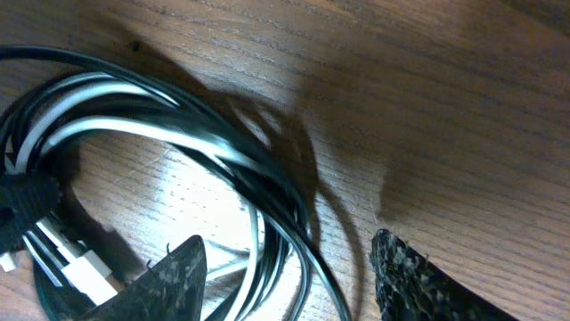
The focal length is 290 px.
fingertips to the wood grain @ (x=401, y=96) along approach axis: 0.02m
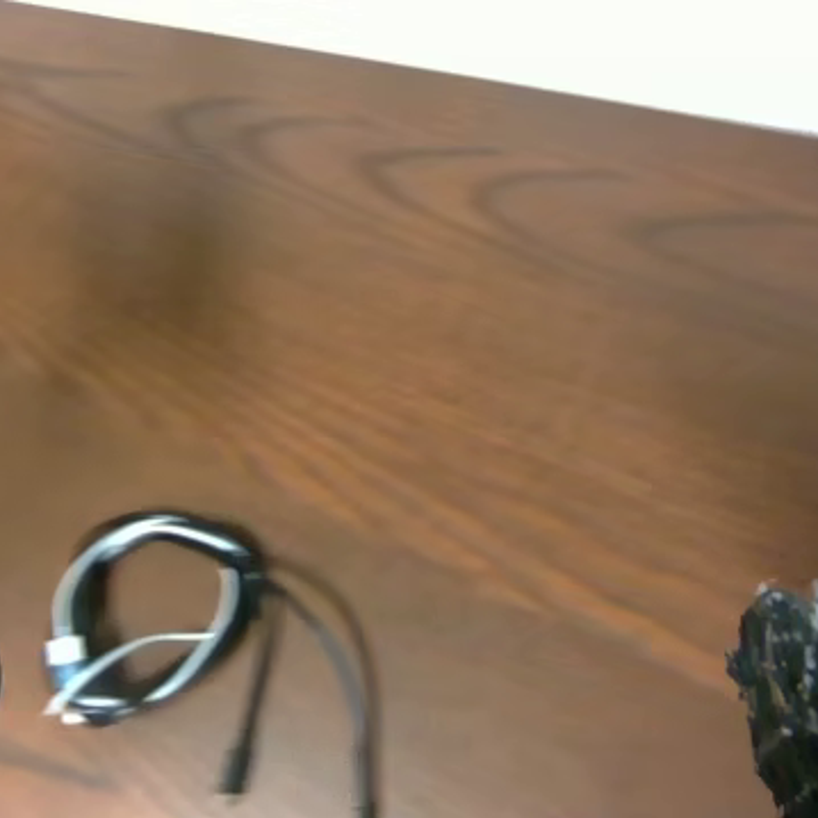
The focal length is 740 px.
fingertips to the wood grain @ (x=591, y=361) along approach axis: 0.33m
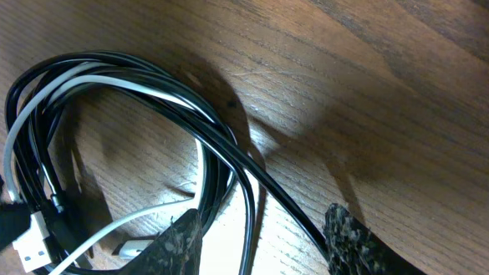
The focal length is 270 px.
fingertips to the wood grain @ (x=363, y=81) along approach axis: 0.04m
